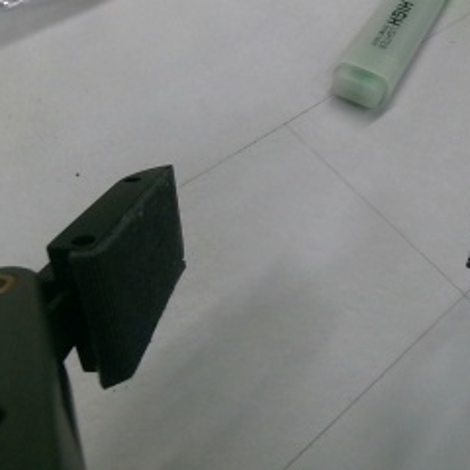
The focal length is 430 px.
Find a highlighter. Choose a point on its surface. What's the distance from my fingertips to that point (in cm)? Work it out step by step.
Where the fingertips would meet: at (318, 216), depth ≈ 10.8 cm
Highlighter: at (388, 49), depth ≈ 17.5 cm
Forward = object depth - fingertip depth = 17.5 - 10.8 = 6.7 cm
Right of the fingertips ≈ 3.2 cm
Down from the fingertips ≈ -7.2 cm
Total distance = √(forward² + right² + down²) = √(6.7² + 3.2² + (-7.2)²) = 10.3 cm
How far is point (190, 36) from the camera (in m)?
0.192
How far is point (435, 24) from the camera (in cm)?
20.3
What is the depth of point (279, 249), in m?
0.144
